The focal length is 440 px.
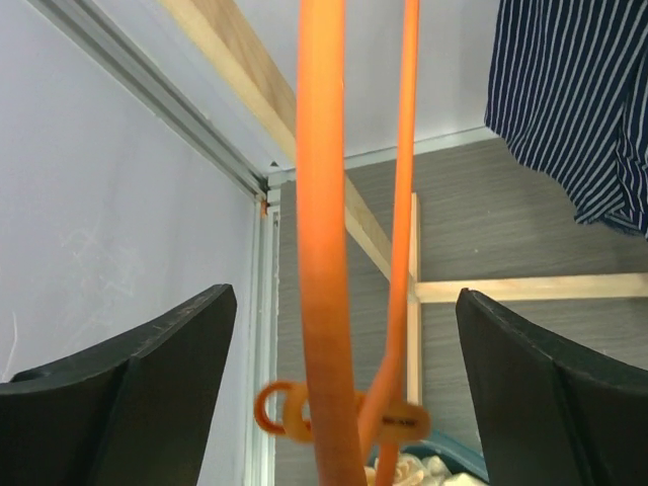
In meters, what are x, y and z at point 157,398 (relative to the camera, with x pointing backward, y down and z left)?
(-0.093, 0.032, 0.035)

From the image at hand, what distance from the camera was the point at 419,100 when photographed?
559mm

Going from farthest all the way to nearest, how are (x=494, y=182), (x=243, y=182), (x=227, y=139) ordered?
(x=243, y=182) → (x=227, y=139) → (x=494, y=182)

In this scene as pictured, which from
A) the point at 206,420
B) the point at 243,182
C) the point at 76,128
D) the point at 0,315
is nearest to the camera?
the point at 206,420

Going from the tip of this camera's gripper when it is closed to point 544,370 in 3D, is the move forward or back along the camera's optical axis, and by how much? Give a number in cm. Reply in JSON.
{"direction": "back", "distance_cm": 6.8}

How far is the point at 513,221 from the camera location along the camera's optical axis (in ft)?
1.739

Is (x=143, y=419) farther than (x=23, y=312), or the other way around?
(x=23, y=312)

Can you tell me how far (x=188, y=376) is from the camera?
0.360ft

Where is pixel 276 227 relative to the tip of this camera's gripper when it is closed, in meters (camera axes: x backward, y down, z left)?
(-0.516, -0.042, 0.076)

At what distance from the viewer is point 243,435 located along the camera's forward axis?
57.7 centimetres

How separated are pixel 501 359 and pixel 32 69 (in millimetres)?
451

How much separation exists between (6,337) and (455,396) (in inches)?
16.70

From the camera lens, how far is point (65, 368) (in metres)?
0.081

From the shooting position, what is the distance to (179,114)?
1.813 ft

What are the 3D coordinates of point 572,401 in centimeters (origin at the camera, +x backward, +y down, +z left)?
(-7.1, 2.7, -4.2)

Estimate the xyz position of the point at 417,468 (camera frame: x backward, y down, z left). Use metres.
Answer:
(-0.417, 0.219, -0.092)

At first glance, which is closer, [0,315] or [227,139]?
[0,315]

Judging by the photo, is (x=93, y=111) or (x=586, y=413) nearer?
(x=586, y=413)

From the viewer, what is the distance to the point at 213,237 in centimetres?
60.1

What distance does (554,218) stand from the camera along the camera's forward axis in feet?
1.681

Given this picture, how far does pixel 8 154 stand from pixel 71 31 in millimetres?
148

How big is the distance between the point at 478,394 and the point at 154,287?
431 millimetres

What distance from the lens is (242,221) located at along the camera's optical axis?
2.216 feet

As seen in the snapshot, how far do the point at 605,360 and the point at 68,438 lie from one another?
0.094m

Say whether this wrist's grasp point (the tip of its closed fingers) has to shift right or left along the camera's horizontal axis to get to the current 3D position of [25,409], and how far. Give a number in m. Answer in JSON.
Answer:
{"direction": "left", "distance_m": 0.044}

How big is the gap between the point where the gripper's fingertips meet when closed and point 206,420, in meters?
0.056

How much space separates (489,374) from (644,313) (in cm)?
44.6
